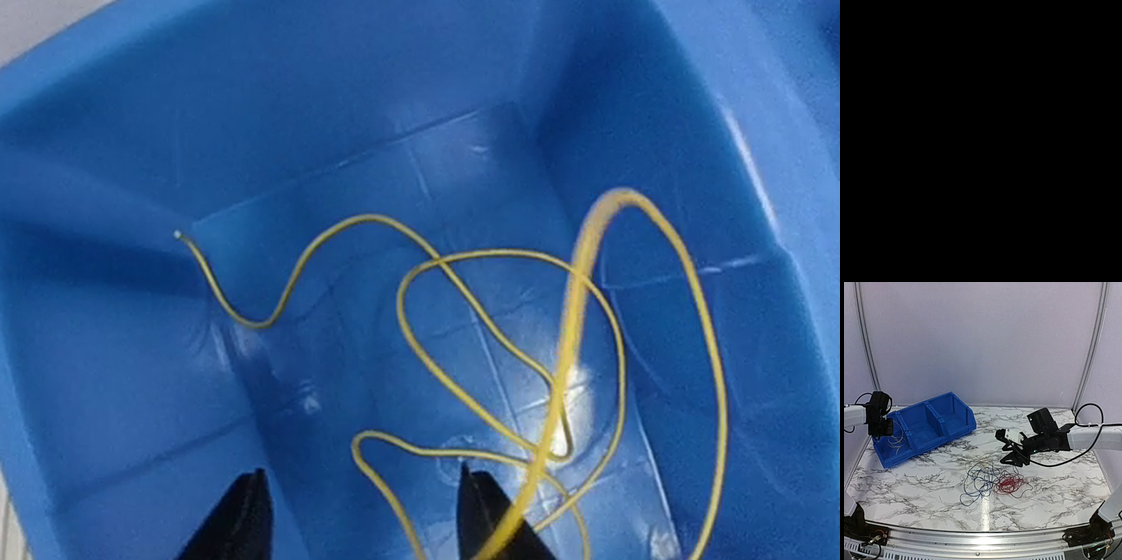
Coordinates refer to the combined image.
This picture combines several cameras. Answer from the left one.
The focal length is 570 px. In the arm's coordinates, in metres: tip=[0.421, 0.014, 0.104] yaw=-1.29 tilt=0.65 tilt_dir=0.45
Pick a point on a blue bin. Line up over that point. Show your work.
Blue bin: pixel (317, 44)
Going straight down, the gripper lands at: (400, 421)
Error right in the image ≈ -0.010 m
Error up in the image ≈ 0.094 m
Image right, in the arm's axes = (cos(yaw), sin(yaw)) = (cos(-1.29), sin(-1.29)) = (0.277, -0.961)
Image up, in the arm's axes = (-sin(yaw), cos(yaw)) = (0.961, 0.277)
Move = error right · image right + error up · image up = -0.010 · (0.277, -0.961) + 0.094 · (0.961, 0.277) = (0.088, 0.036) m
Target = tip + move = (0.421, 0.014) + (0.088, 0.036) = (0.509, 0.050) m
Distance to move = √(0.088² + 0.036²) = 0.095 m
Already lined up (within 0.02 m)? 0.095 ≥ 0.02, so no
